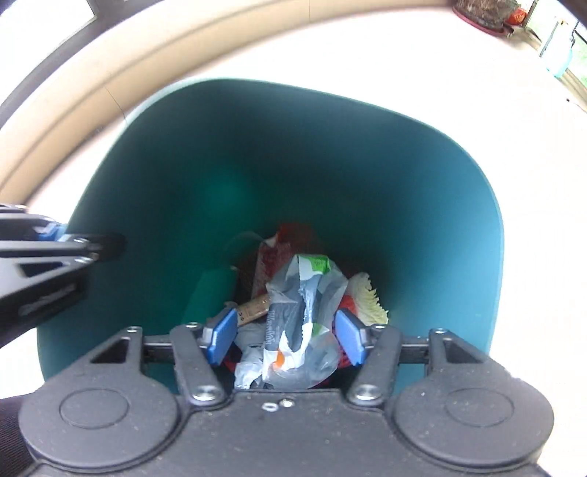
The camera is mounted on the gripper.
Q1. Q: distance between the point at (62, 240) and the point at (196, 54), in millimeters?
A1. 647 millimetres

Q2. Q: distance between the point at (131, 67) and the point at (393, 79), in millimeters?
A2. 607 millimetres

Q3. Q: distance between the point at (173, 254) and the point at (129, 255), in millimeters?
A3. 57 millimetres

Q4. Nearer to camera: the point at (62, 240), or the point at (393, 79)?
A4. The point at (62, 240)

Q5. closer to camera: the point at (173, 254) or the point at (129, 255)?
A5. The point at (129, 255)

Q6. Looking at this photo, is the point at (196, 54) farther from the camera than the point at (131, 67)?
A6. Yes

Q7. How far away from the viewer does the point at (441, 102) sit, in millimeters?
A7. 485 millimetres

